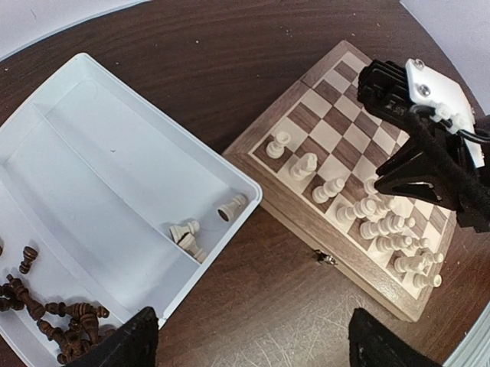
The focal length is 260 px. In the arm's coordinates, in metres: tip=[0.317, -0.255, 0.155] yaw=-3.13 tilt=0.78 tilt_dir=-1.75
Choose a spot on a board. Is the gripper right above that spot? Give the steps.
Board: pixel (324, 118)
Spot straight below the gripper: (225, 297)
Gap right in the picture ≈ 0.100 m
Gap up in the picture ≈ 0.188 m
Picture right, in the arm's axes = (cos(yaw), sin(yaw)) = (cos(-3.13), sin(-3.13)) = (-1.000, -0.012)
Picture up, in the arm's axes = (-sin(yaw), cos(yaw)) = (0.012, -1.000)
Move = gap right · picture right + gap up · picture up = 0.100 · (-1.000, -0.012) + 0.188 · (0.012, -1.000) = (-0.098, -0.189) m
Goal = tip + move = (0.317, -0.255) + (-0.098, -0.189) = (0.219, -0.444) m
Distance to move = √((-0.098)² + (-0.189)²) = 0.213 m
Lined up (within 0.02 m)? 0.213 ≥ 0.02, so no
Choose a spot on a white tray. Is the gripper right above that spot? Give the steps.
White tray: pixel (101, 171)
Spot straight below the gripper: (225, 297)
Gap right in the picture ≈ -0.134 m
Gap up in the picture ≈ 0.114 m
Picture right, in the arm's axes = (cos(yaw), sin(yaw)) = (cos(-3.13), sin(-3.13)) = (-1.000, -0.012)
Picture up, in the arm's axes = (-sin(yaw), cos(yaw)) = (0.012, -1.000)
Move = gap right · picture right + gap up · picture up = -0.134 · (-1.000, -0.012) + 0.114 · (0.012, -1.000) = (0.135, -0.112) m
Goal = tip + move = (0.317, -0.255) + (0.135, -0.112) = (0.452, -0.367) m
Distance to move = √(0.135² + (-0.112)²) = 0.175 m
Lined up (within 0.02 m)? 0.175 ≥ 0.02, so no
